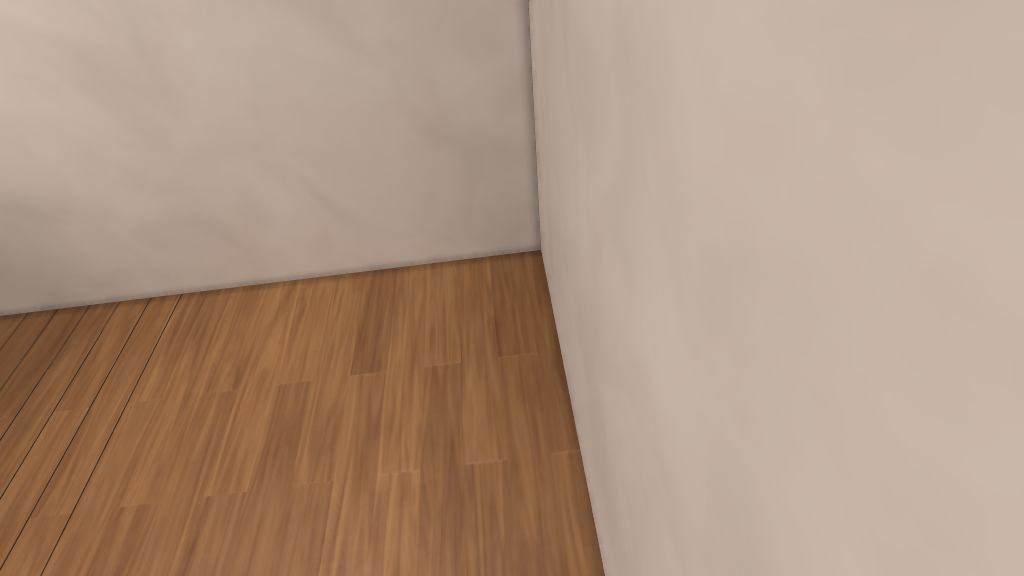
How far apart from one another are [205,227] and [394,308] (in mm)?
755

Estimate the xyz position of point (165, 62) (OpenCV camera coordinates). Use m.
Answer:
(-0.995, -0.647, 1.419)

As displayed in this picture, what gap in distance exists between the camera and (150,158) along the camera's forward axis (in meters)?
1.626

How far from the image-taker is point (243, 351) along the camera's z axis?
72.32 inches

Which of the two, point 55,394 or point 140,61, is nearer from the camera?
point 140,61

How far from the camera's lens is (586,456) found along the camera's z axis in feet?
4.374

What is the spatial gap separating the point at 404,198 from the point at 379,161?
0.172 m

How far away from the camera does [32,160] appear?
1595mm

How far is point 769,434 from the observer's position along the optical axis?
308 millimetres

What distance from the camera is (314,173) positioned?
67.79 inches

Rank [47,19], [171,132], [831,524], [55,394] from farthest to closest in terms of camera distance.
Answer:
[55,394] → [171,132] → [47,19] → [831,524]

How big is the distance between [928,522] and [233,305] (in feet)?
7.306

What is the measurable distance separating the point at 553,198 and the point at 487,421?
0.723 meters

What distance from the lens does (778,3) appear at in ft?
0.806

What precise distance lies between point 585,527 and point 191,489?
3.850 feet

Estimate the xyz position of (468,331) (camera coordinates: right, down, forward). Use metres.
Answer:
(-0.160, 0.160, 1.816)

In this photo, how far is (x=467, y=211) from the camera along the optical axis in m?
1.901

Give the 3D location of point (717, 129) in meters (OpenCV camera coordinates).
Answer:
(0.137, -0.105, 0.329)

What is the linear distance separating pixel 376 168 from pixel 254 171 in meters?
0.411

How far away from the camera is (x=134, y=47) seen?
1383mm

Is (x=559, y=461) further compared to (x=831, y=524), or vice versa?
(x=559, y=461)

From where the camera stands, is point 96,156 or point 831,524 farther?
point 96,156

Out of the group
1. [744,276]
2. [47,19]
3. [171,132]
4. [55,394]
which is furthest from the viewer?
[55,394]
